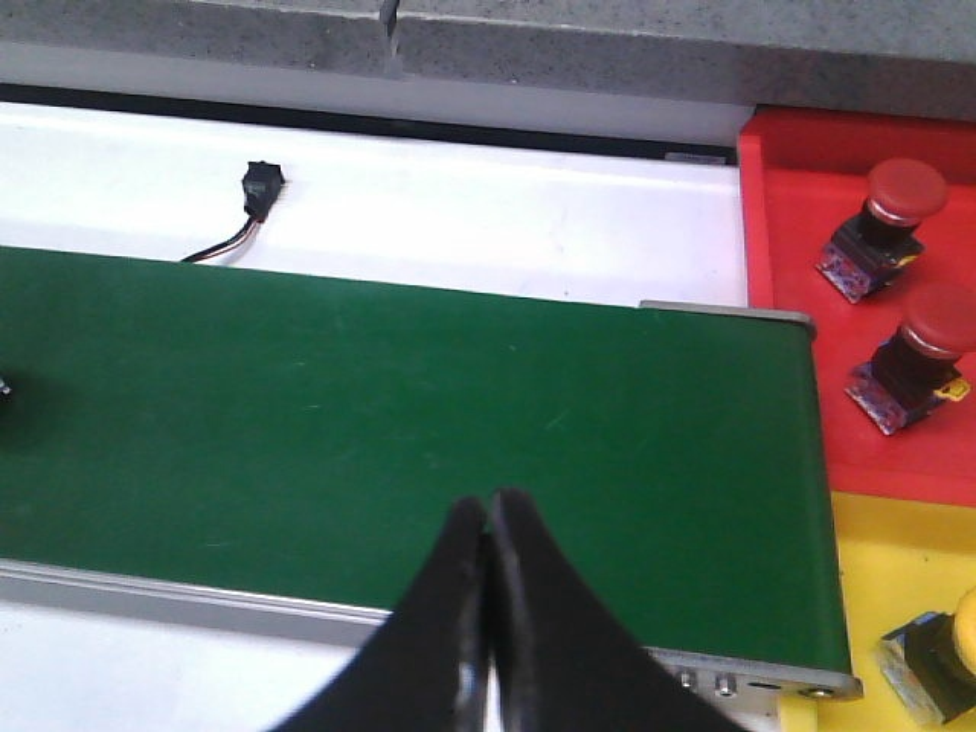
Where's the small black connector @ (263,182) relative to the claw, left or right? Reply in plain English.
With the gripper as reference, the small black connector @ (263,182) sits to the left.
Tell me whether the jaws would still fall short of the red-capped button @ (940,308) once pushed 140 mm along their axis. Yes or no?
Yes
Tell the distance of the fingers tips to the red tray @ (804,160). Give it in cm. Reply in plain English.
The red tray @ (804,160) sits 43.0 cm from the gripper's fingertips.
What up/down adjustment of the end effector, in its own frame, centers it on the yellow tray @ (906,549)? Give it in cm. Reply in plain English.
The up/down move of the end effector in its own frame that lines it up with the yellow tray @ (906,549) is 13.6 cm down.
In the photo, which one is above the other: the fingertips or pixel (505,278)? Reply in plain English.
In the photo, pixel (505,278) is above the fingertips.
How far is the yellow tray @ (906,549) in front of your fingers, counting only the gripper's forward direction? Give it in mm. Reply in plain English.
Counting only the direction the gripper points, the yellow tray @ (906,549) is ahead of the jaw tips by 195 mm.
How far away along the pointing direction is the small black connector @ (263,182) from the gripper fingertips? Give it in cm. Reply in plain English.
Moving straight along its axis, the tool tip reaches the level of the small black connector @ (263,182) after 37.8 cm.
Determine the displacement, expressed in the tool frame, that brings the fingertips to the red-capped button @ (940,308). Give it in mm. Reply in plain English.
The TCP reaches the red-capped button @ (940,308) after a tool-frame translation of 193 mm right, 28 mm down and 216 mm forward.
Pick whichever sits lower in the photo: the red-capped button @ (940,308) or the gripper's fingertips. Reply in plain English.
The gripper's fingertips are lower in the photo.
